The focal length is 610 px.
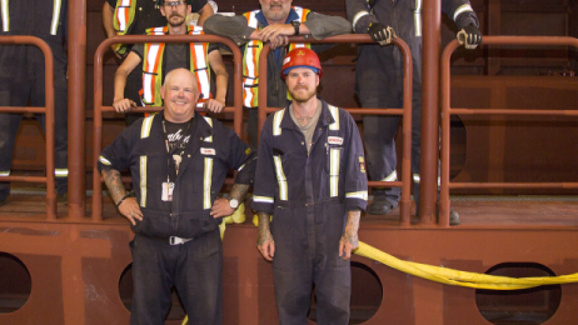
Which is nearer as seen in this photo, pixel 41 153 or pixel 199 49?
pixel 199 49

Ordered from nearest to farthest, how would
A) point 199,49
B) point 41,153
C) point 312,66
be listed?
point 312,66 → point 199,49 → point 41,153

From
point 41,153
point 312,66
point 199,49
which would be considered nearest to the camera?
point 312,66

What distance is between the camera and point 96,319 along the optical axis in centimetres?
420

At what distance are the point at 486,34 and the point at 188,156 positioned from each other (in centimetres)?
527

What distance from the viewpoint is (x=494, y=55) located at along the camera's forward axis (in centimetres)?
763

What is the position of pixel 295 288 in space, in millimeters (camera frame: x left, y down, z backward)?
(-38, 771, -3770)

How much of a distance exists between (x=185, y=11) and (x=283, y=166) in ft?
4.85

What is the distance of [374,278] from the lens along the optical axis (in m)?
5.36

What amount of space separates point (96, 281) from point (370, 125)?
2.30 m

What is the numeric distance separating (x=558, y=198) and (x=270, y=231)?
3084mm

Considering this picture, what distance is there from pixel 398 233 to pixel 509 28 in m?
4.66

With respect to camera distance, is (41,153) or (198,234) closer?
(198,234)

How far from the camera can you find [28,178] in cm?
405

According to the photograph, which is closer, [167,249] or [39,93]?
[167,249]

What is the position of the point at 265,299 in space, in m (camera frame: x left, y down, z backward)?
(0.16, 0.93, -4.18)

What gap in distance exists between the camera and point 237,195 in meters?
3.88

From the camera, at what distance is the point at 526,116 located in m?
6.63

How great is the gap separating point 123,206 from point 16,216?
1102 mm

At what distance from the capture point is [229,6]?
297 inches

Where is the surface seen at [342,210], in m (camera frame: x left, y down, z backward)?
(-0.32, 0.29, -3.78)

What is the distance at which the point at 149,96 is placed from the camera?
4.44 meters

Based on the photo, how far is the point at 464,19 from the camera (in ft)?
14.3
